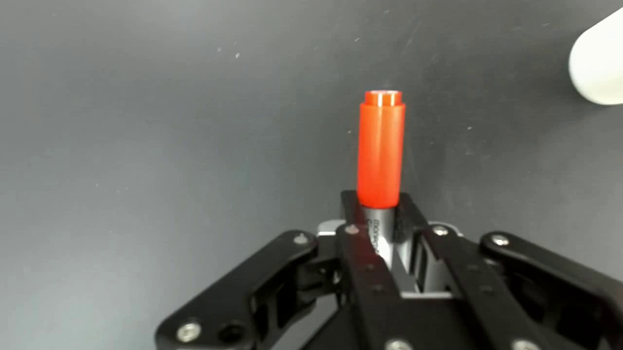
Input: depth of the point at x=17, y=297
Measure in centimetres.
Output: 24.4 centimetres
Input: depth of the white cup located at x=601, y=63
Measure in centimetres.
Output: 24.2 centimetres
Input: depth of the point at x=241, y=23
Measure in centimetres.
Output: 24.8 centimetres
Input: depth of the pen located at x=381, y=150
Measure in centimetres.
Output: 14.9 centimetres
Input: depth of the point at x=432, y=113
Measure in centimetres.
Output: 25.8 centimetres
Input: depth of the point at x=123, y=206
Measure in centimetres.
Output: 24.7 centimetres
